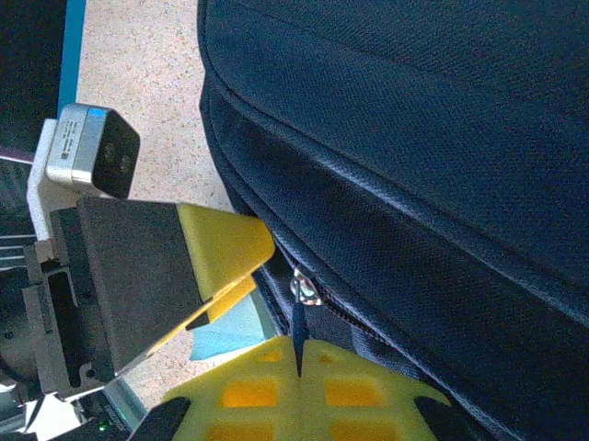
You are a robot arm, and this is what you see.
1. Distance of the point at <88, 61> relative to the point at <43, 94>, in cm? Roughly is fine. Don't use digits.
thirteen centimetres
2. Please report the distance between the lens and the point at <43, 94>. In cm, please. Roughly is fine. Don't use digits.
fifty-two centimetres
3. between the point at <109, 283> and the point at <183, 366> which is further from camera
the point at <183, 366>
4. Is it the case that the point at <167, 47> is closer to the camera than the point at <88, 61>?
yep
5. Does the point at <188, 209> appear deeper in the image than the point at <116, 133>?
nope
6. Judging from the image, how far is the point at <167, 47> from the point at <109, 283>, in cm? Roughly is fine. Don't use digits.
twenty-nine centimetres
